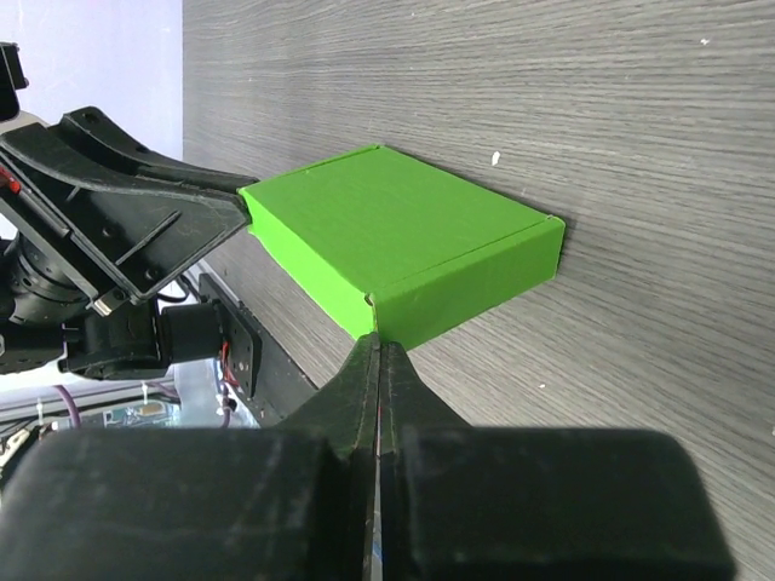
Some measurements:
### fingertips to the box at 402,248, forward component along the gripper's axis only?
3.3cm from the fingertips.

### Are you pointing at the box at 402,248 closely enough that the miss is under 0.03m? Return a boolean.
true

